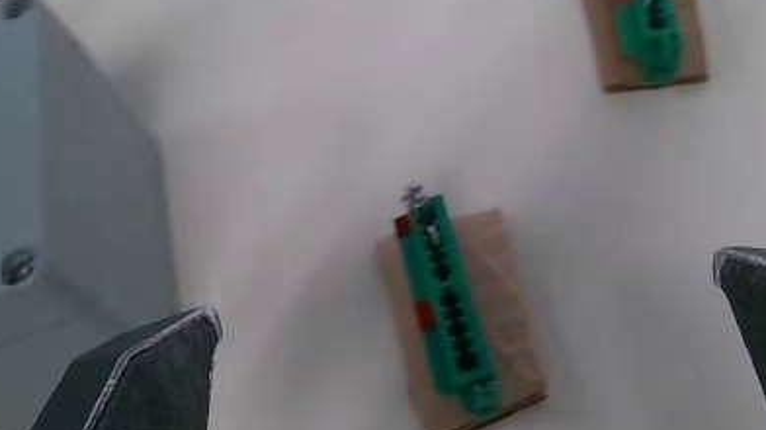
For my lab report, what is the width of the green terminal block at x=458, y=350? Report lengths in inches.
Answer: 0.5 inches
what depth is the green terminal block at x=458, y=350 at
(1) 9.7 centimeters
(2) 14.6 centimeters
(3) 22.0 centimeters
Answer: 2
